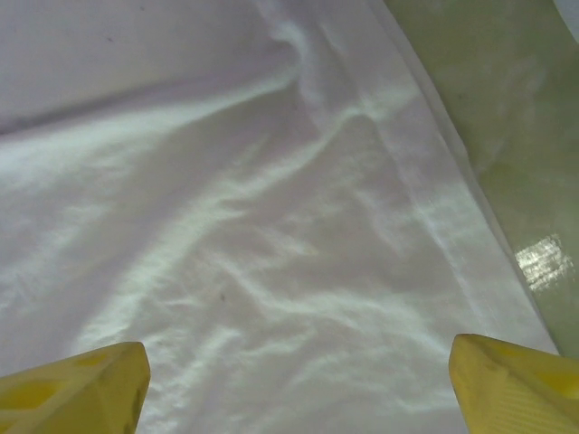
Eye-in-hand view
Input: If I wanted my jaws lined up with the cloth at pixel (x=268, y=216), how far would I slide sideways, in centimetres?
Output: left: 1.3
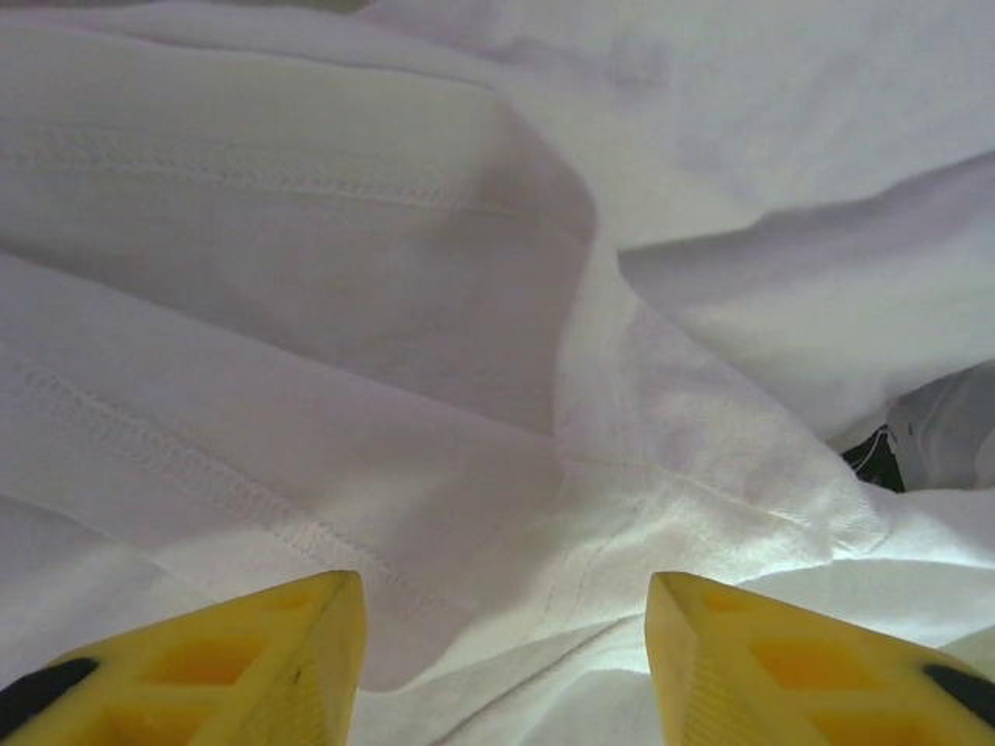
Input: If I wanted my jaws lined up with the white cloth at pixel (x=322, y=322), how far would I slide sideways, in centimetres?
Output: left: 3.8
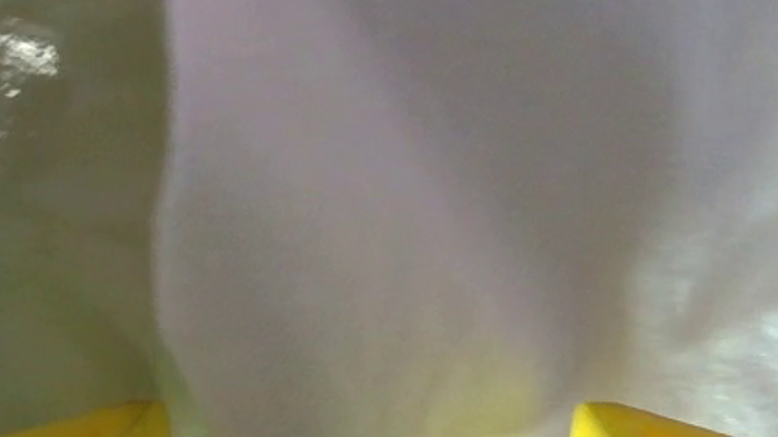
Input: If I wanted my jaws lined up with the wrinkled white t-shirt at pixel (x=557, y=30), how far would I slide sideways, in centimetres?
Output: right: 2.0
